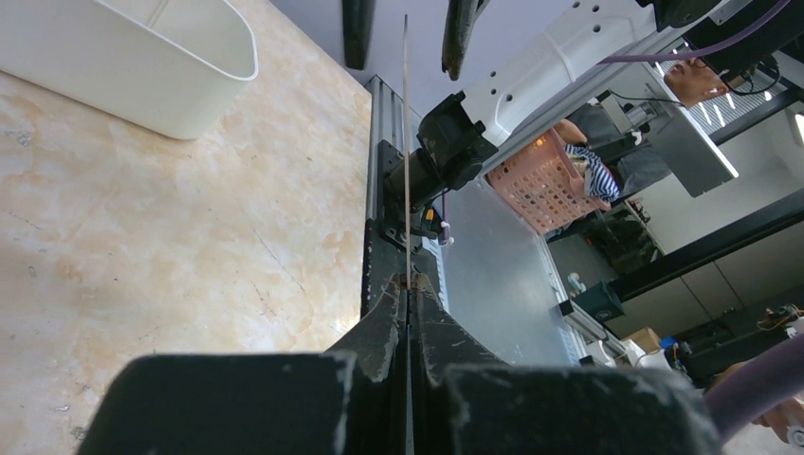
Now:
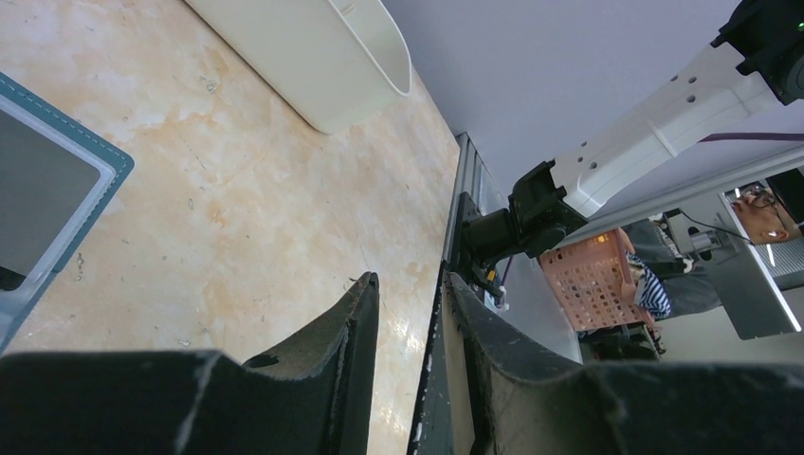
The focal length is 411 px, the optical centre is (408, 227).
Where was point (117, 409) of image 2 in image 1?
on the gripper
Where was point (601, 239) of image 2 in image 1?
[539, 142]
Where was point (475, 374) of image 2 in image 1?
on the gripper
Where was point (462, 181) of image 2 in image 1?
[379, 129]
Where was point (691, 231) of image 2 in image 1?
[626, 108]
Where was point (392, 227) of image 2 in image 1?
[298, 207]
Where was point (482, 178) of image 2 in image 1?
[403, 118]
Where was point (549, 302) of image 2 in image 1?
[505, 217]
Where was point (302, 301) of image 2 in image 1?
[200, 319]
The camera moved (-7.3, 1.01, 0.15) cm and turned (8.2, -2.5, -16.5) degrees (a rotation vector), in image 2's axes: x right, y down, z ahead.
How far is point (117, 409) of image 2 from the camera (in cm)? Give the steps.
Same point in image 1: it moves with the camera, so can't triangulate
Depth by eye ≈ 3.1 cm
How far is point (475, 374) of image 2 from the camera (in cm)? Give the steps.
Same point in image 1: it moves with the camera, so can't triangulate
Depth by eye ≈ 7.1 cm
